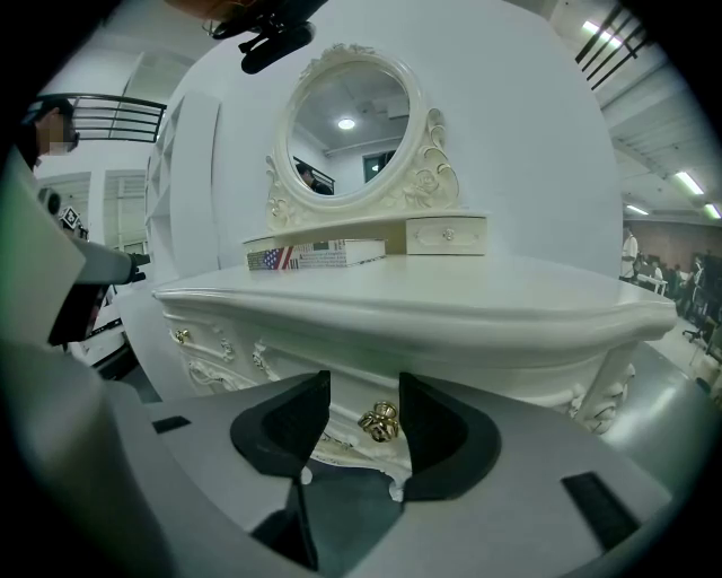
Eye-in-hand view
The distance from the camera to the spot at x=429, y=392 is 7.0 cm.
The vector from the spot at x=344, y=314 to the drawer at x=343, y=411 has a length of 8.9 cm.
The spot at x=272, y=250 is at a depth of 27.4 cm.
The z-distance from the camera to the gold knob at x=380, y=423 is 9.5 cm.
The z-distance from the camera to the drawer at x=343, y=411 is 11.6 cm.
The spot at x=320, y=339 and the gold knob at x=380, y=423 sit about 7.0 cm from each other.
